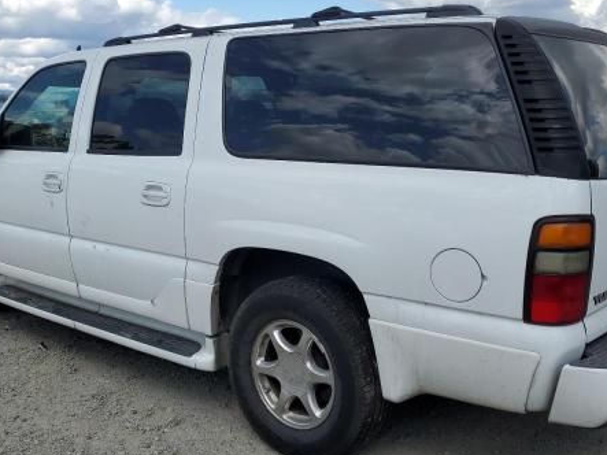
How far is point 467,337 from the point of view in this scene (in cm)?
271

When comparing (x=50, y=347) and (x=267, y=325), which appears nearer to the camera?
(x=267, y=325)

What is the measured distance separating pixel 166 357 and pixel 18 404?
0.91 m

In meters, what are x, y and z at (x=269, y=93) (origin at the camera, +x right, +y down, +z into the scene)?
(-0.16, -0.62, 3.41)

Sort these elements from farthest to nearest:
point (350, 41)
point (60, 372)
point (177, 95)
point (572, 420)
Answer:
point (60, 372) > point (177, 95) > point (350, 41) > point (572, 420)

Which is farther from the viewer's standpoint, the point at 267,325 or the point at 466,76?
the point at 267,325

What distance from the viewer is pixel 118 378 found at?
170 inches

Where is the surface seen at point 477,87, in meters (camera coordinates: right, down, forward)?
(0.65, -0.53, 2.77)

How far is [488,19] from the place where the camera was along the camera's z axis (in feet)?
9.32

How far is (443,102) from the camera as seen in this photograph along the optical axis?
2.83 m

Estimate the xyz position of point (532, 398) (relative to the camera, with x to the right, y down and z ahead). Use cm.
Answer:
(83, 62, 263)

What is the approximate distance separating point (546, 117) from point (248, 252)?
4.89ft

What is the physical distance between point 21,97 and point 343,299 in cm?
280

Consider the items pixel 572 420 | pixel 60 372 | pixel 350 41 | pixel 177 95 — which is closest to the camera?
pixel 572 420

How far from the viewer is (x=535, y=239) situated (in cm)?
255

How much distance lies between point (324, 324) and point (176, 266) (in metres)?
0.93

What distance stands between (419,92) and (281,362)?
1.34 metres

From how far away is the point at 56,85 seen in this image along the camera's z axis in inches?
178

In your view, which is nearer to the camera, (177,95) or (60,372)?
(177,95)

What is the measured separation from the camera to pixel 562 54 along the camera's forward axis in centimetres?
285

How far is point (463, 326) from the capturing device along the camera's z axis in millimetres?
2718

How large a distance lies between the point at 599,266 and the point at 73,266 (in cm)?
284

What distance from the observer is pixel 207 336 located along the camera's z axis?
142 inches
